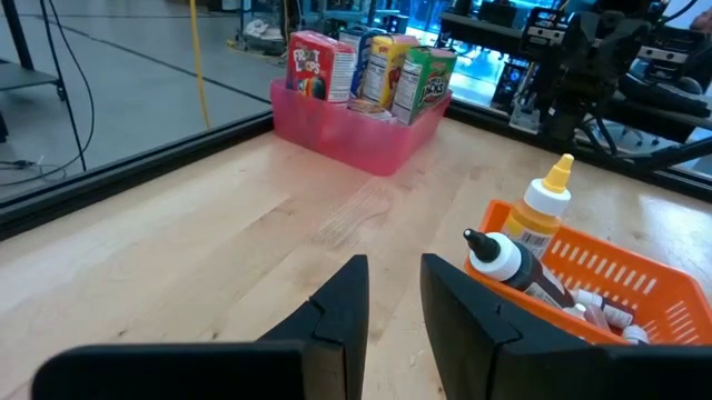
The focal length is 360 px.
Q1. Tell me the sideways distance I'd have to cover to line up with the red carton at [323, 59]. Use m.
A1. Best guess: 0.052 m to the left.

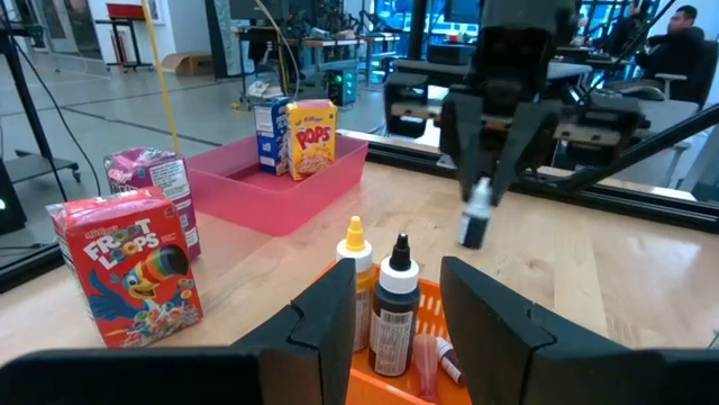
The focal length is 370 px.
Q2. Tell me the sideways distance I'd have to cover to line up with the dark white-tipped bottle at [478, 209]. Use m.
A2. Best guess: 0.066 m to the right.

